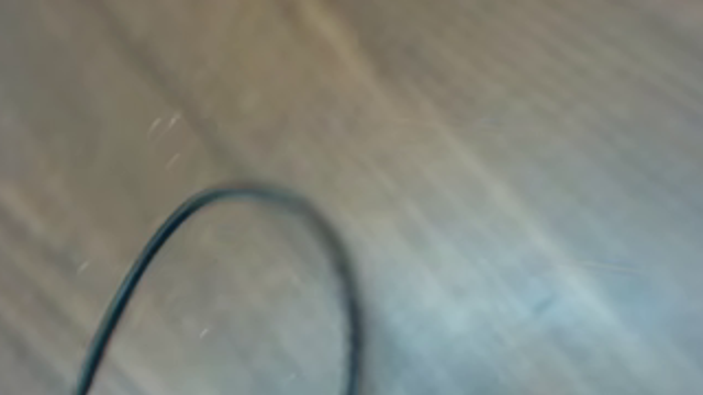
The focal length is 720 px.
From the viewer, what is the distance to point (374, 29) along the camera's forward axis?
0.317 meters

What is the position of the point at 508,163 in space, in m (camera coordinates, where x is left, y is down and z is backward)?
(-0.063, -0.014, -0.288)

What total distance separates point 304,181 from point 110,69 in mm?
117

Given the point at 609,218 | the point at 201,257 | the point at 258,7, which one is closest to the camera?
the point at 609,218

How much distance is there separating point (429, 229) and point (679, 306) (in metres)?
0.098

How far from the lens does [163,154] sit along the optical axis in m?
0.329

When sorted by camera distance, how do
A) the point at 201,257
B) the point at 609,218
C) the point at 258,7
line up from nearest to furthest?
the point at 609,218
the point at 201,257
the point at 258,7

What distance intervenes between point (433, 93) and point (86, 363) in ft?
0.630

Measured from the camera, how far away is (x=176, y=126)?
0.330 metres

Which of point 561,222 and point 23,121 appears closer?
point 561,222

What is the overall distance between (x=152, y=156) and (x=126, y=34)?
0.066 m

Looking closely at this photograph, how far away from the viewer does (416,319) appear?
282 millimetres

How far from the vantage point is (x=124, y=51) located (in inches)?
13.68

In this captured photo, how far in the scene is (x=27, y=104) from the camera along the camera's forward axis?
35.5 centimetres

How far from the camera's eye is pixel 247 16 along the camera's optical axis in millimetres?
335

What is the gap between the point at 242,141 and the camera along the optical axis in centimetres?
32.0

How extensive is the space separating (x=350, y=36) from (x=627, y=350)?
174 mm

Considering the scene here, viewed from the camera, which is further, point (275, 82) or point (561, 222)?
point (275, 82)

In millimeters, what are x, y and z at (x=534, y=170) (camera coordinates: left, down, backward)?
(-73, -11, -285)

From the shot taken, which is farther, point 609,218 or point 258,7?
point 258,7

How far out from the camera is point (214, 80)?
331 millimetres

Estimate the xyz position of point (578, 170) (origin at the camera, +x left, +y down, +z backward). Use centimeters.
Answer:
(-8.9, -1.1, -28.0)

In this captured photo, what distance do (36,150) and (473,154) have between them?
0.691 feet
